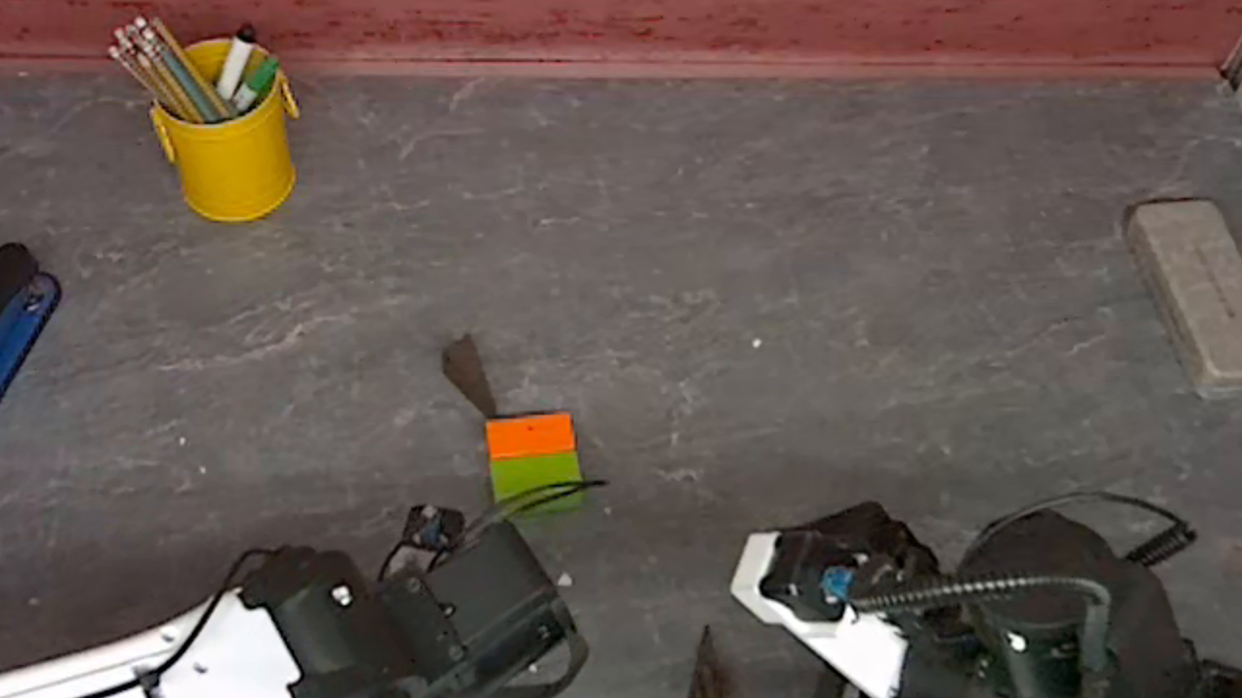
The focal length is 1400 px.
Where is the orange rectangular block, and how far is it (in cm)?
(524, 433), 97.7 cm
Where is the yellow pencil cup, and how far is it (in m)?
(235, 169), 1.109 m
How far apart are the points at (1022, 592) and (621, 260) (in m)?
0.569
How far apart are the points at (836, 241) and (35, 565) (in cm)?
64.3
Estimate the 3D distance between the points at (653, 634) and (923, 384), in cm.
28.4
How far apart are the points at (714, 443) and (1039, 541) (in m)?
0.437
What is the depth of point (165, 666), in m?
0.522
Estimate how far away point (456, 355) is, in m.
1.028
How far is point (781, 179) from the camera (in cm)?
116.8
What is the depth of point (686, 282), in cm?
110.0
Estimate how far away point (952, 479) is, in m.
0.996
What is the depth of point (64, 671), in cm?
50.5
